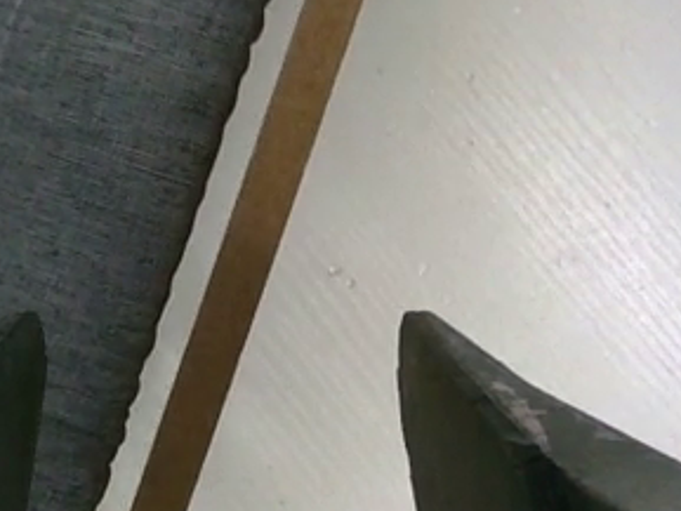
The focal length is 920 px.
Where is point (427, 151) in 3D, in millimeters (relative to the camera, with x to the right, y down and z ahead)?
(24, -29, 262)

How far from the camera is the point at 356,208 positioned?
261 mm

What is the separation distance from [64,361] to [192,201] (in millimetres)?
41

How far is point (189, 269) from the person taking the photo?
18.7cm

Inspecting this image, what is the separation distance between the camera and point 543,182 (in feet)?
0.871

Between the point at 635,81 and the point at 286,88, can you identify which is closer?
the point at 286,88

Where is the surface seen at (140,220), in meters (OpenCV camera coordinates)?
(-0.040, -0.007, 0.180)

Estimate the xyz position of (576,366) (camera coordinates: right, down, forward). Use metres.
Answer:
(0.066, 0.031, 0.271)

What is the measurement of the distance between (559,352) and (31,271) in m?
0.156

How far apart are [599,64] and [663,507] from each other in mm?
206

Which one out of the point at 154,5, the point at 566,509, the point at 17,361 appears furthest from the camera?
the point at 154,5

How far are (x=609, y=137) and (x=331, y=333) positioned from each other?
95 mm

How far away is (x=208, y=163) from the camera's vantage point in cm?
18.2

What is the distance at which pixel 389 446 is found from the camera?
269mm

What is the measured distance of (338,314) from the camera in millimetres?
264

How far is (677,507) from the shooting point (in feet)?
0.254

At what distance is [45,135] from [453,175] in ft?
0.409

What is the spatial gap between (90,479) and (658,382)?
167 mm

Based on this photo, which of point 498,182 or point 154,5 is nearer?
point 154,5

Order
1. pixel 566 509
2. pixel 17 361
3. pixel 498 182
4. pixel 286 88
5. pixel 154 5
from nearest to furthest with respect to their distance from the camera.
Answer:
pixel 566 509 < pixel 17 361 < pixel 286 88 < pixel 154 5 < pixel 498 182

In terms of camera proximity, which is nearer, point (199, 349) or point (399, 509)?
point (199, 349)

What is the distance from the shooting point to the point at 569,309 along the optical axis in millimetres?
270

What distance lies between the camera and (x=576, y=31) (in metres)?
0.262
